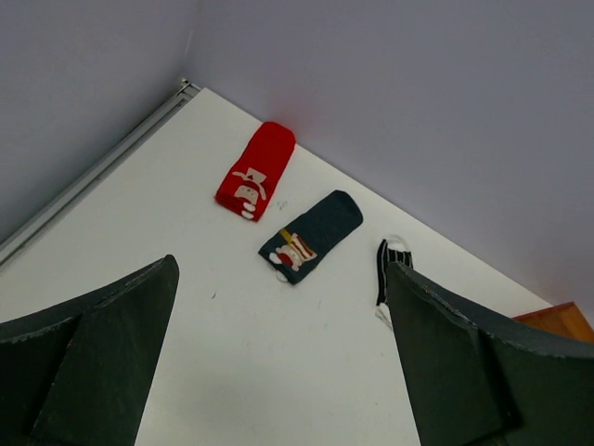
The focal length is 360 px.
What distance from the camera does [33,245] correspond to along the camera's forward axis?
0.440 metres

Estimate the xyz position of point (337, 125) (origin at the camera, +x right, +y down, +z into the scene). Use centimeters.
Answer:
(8.1, -19.3, 70.5)

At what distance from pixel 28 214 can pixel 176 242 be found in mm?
192

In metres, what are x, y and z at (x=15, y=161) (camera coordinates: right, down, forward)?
(-0.310, -0.071, 0.398)

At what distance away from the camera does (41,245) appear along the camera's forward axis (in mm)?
443

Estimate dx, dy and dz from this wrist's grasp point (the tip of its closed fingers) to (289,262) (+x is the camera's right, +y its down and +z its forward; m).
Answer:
(-0.004, 0.040, 0.421)

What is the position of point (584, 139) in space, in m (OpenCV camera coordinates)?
(0.466, -0.138, 0.580)

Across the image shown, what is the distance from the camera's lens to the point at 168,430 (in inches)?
15.57

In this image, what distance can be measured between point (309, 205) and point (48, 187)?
1.335 feet

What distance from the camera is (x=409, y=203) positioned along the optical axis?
0.777 metres

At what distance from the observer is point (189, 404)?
0.418m

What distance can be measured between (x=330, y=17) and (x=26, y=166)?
0.481 m

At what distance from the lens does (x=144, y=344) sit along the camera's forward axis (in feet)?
0.386

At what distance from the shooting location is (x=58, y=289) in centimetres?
42.4

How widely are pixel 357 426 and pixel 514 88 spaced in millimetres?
554

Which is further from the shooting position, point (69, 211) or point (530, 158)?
point (530, 158)

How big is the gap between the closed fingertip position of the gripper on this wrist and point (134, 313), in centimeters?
5.9

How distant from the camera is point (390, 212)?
0.768m

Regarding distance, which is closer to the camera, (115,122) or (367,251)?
(115,122)

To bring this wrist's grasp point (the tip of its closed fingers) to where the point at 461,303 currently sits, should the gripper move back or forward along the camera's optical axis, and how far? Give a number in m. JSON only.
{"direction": "back", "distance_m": 0.050}

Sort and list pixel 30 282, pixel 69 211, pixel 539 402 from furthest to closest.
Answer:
pixel 69 211, pixel 30 282, pixel 539 402

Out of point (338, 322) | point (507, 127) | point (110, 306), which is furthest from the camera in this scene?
point (507, 127)

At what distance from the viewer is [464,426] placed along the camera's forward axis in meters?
0.081

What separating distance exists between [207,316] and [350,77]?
45.9 cm

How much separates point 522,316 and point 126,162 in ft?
2.562

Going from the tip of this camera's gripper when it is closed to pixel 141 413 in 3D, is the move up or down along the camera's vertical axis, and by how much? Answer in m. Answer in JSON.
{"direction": "down", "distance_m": 0.044}

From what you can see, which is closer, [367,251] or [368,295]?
[368,295]
